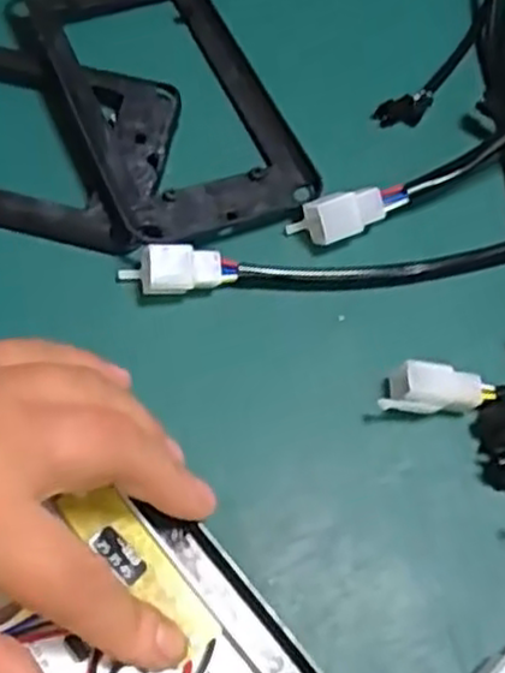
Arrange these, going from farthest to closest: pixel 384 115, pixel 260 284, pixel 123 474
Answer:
pixel 384 115
pixel 260 284
pixel 123 474

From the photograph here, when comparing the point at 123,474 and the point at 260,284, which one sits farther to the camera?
the point at 260,284

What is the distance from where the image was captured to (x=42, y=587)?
231 millimetres

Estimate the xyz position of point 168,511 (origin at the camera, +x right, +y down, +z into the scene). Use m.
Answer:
(-0.028, 0.057, 0.275)

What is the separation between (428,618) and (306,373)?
9.4cm

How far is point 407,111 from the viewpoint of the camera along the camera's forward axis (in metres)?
0.388

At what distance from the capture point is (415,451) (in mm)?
322

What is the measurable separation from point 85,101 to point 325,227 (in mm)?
119

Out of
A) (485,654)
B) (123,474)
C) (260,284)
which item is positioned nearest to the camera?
(123,474)

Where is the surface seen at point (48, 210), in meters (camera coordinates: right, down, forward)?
(-0.082, -0.050, 0.327)

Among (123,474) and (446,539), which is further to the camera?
(446,539)

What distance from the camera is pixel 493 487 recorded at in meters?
0.319

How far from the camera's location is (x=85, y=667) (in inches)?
10.19

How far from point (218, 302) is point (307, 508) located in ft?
0.279

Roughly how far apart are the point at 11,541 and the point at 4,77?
0.729 ft

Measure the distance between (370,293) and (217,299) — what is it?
0.201ft

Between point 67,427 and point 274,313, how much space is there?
112 millimetres

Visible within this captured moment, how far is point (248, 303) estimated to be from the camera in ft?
1.097

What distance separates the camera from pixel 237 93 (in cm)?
40.9

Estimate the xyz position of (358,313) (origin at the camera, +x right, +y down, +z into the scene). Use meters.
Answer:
(0.041, -0.010, 0.339)

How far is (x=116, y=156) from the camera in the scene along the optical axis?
1.134 feet

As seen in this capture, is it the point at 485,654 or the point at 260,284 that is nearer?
the point at 485,654

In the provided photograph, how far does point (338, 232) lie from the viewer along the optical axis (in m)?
0.349
